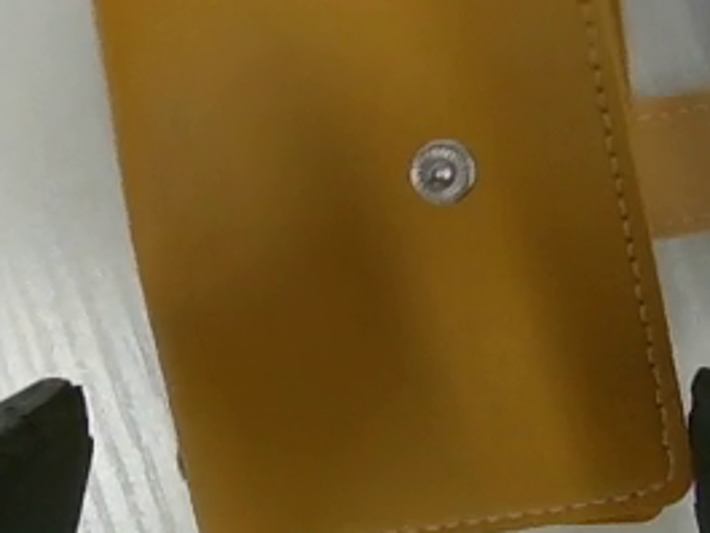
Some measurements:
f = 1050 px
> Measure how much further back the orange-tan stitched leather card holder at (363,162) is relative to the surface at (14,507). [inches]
1.0
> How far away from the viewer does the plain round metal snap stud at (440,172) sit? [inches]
5.7
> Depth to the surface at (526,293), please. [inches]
5.6
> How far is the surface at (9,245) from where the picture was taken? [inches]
6.9
